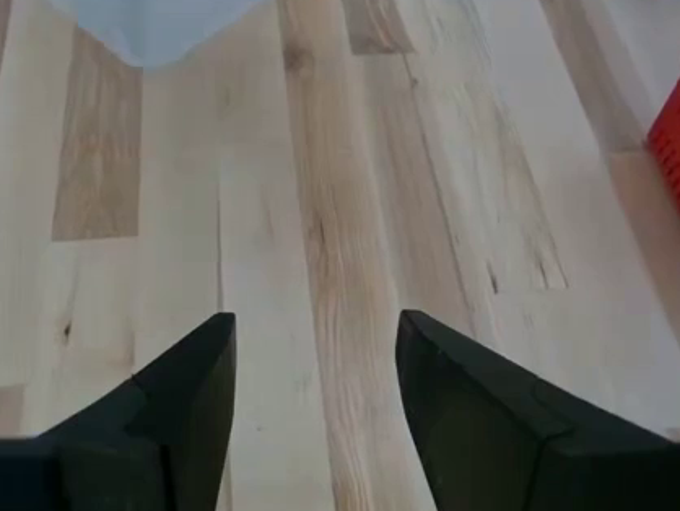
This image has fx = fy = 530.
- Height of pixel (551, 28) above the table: 0 cm
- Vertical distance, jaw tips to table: 15 cm
